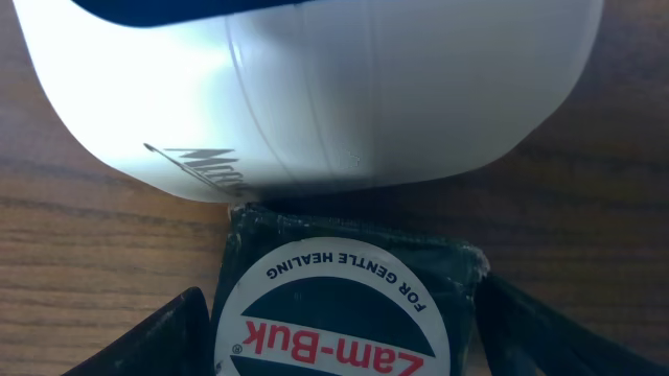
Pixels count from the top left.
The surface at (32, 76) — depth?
Around 12.3 centimetres.
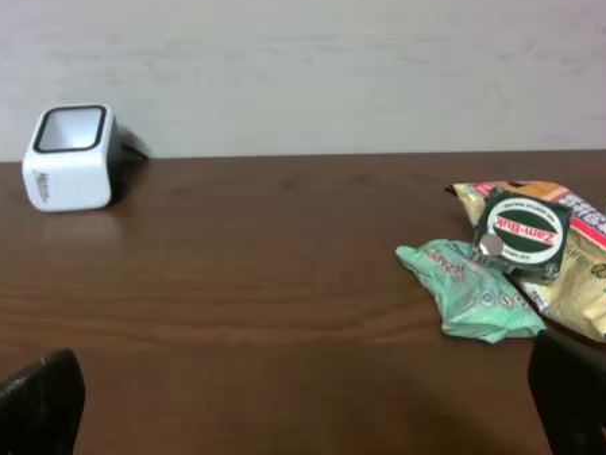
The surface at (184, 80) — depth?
Around 55.7 centimetres.
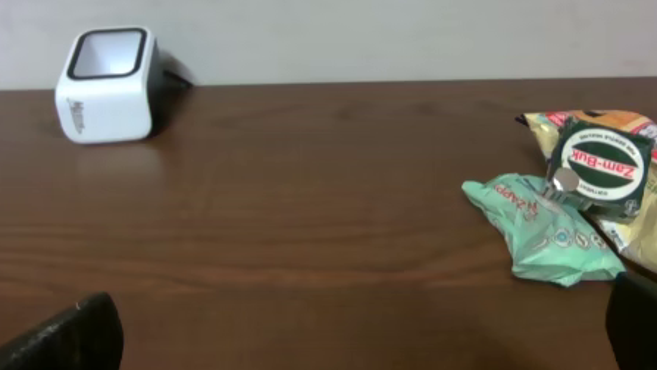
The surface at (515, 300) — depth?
Around 31.0 centimetres.
